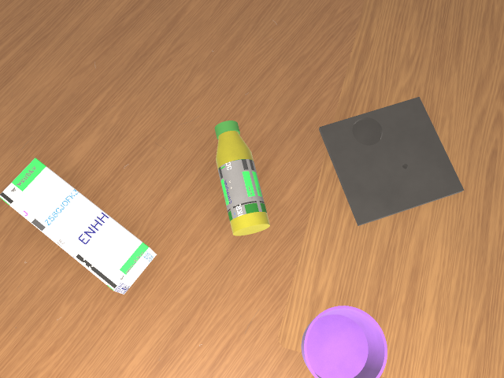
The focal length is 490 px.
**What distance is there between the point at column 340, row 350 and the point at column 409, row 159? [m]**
0.25

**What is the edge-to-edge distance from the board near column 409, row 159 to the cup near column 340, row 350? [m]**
0.11

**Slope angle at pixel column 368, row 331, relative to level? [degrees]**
85

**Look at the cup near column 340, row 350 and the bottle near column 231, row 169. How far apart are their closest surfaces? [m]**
0.12

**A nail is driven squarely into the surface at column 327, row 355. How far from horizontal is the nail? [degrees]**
90

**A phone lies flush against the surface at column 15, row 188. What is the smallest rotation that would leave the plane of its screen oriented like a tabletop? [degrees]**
0

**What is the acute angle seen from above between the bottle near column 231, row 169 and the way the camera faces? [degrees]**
17

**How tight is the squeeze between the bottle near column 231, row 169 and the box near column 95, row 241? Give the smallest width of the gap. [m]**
0.09

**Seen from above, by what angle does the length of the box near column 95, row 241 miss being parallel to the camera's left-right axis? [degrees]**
37

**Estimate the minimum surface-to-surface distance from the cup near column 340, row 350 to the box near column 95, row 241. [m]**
0.19

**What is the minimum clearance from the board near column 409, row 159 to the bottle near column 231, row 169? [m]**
0.10

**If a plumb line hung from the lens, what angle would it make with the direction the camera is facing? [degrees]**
17

